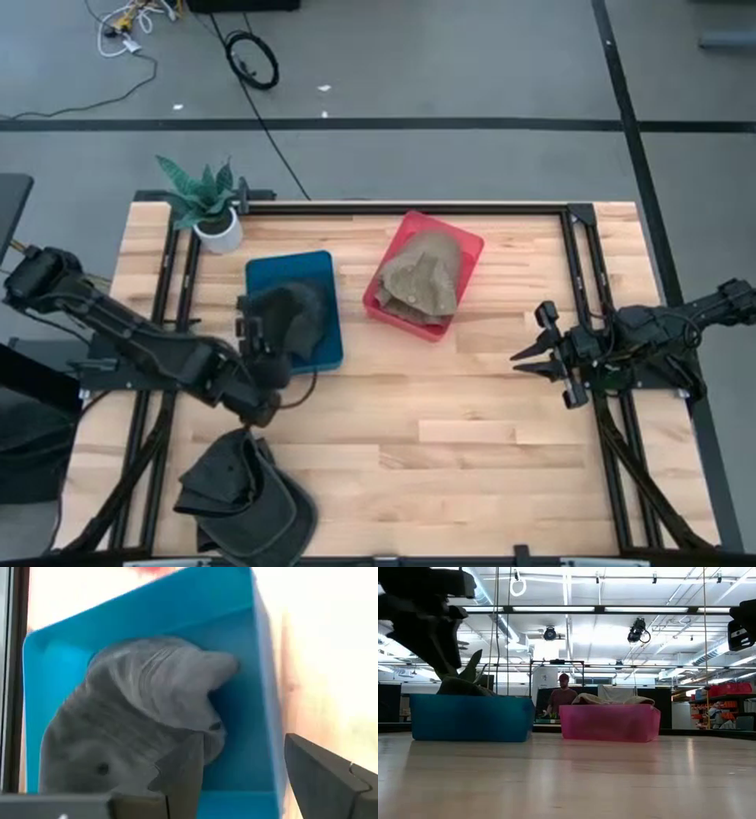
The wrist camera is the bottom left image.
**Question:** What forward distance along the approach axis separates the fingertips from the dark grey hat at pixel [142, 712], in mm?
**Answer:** 72

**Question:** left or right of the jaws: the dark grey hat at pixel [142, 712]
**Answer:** left

